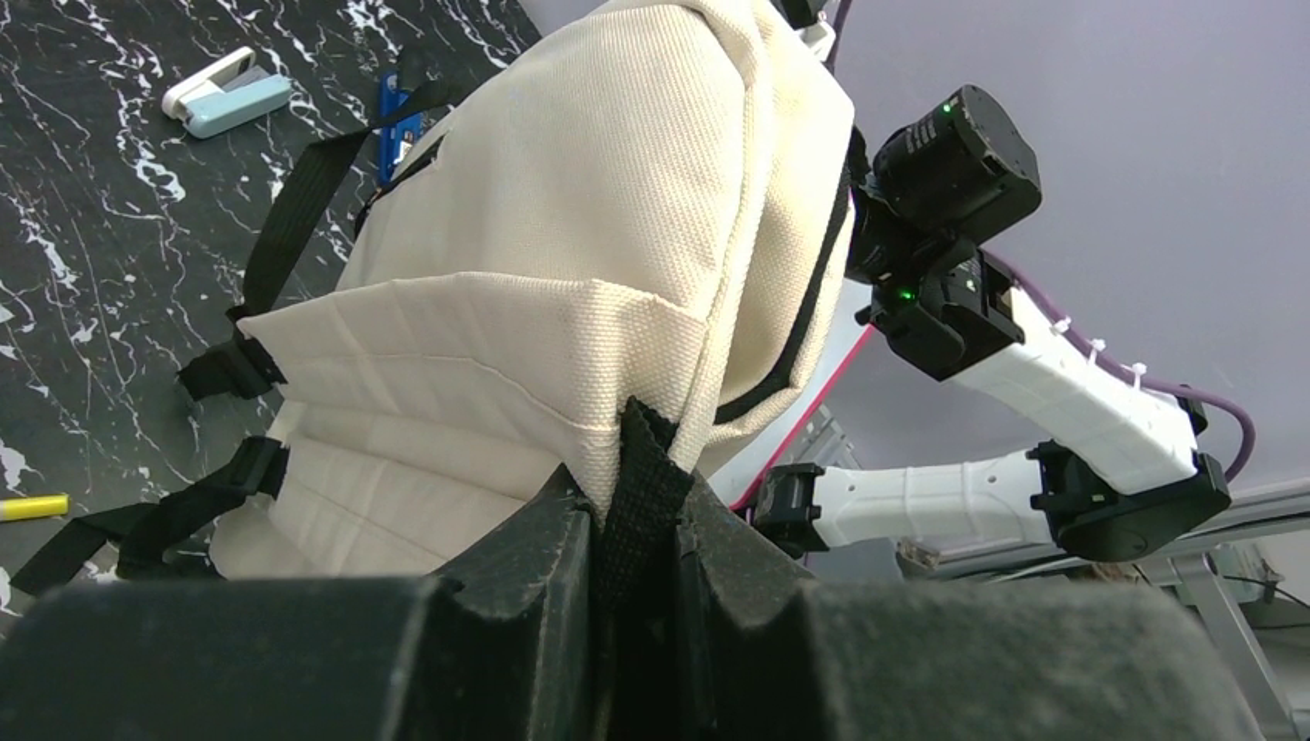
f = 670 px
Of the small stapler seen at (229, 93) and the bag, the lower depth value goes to the bag.
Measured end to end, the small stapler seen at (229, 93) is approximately 9.3 centimetres.
